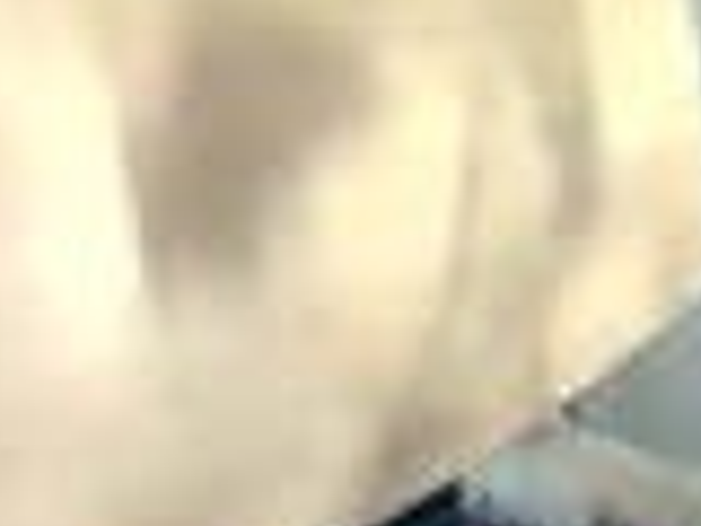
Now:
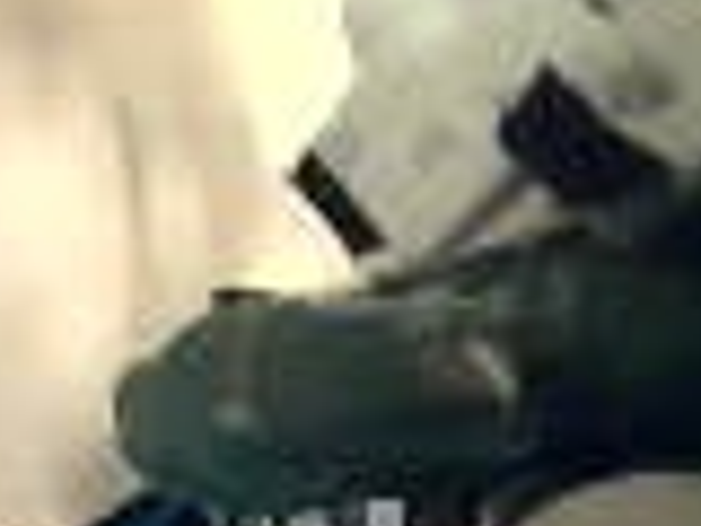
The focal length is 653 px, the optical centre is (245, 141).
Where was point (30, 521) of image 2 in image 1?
[339, 515]
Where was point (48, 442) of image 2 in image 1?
[365, 437]
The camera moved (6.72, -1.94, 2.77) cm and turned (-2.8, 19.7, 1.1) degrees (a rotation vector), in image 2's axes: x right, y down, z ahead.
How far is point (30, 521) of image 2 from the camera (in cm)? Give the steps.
In image 1: (339, 515)
Lens distortion: too large to triangulate
Depth by eye ~ 37.8 cm
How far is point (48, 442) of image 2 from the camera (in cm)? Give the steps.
In image 1: (365, 437)
Lens distortion: too large to triangulate
Depth by eye ~ 39.1 cm
